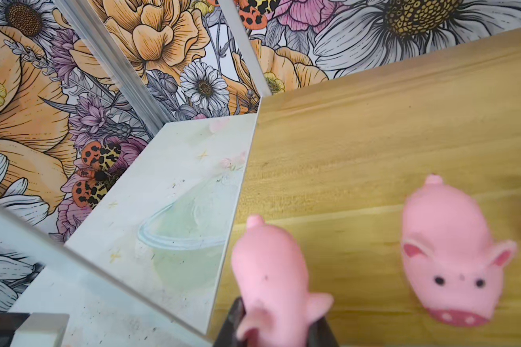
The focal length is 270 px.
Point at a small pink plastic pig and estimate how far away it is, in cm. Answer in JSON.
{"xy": [454, 260], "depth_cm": 8.7}
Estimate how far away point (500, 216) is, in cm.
11.6
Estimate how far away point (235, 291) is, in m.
0.14
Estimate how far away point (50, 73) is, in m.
0.53
